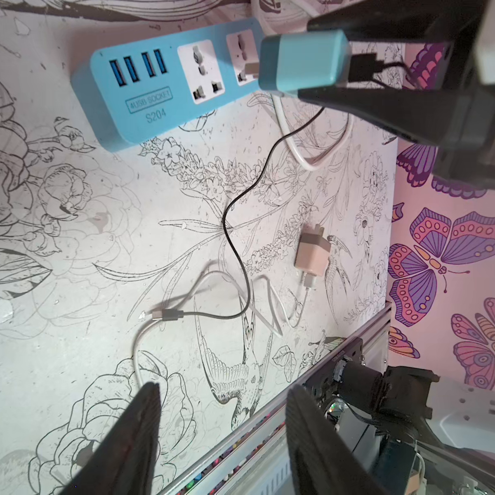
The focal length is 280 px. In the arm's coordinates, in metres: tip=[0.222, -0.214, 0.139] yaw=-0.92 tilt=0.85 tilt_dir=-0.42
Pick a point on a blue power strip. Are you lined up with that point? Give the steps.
Blue power strip: at (146, 85)
Going straight down, the gripper lands at: (88, 308)
Offset right in the picture ≈ 0.029 m
Offset up in the picture ≈ 0.132 m
Picture right, in the arm's axes = (cos(yaw), sin(yaw)) = (cos(-0.92), sin(-0.92)) = (0.606, -0.796)
Picture up, in the arm's axes = (-sin(yaw), cos(yaw)) = (0.796, 0.606)
Move = offset right × picture right + offset up × picture up = 0.029 × (0.606, -0.796) + 0.132 × (0.796, 0.606) = (0.123, 0.057) m
Goal = tip + move = (0.222, -0.214) + (0.123, 0.057) = (0.345, -0.157) m
Length of the move = √(0.123² + 0.057²) = 0.136 m
Lined up (within 0.02 m)? 0.136 ≥ 0.02, so no
